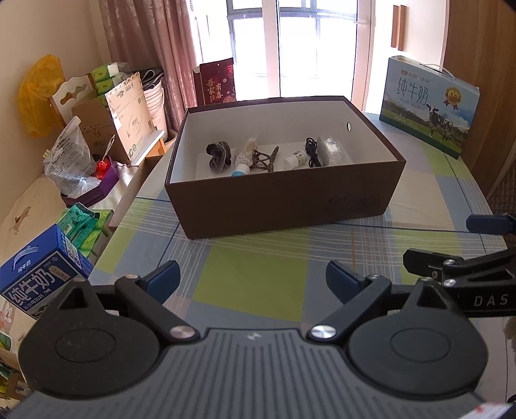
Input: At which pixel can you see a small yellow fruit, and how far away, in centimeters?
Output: I can't see the small yellow fruit here.
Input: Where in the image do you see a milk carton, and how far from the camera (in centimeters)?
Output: x=427, y=106, 48.2 centimeters
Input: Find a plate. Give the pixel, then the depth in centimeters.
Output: No plate in view, so I can't say.
